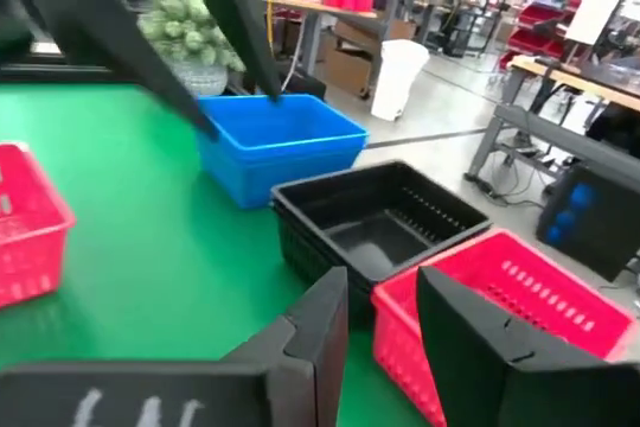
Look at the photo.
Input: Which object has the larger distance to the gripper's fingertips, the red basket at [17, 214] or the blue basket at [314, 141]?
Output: red basket
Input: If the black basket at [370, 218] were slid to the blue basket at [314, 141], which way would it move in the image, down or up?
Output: up
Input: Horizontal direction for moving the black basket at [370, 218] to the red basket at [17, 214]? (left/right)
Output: left
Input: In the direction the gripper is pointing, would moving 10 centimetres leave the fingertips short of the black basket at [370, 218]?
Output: Yep
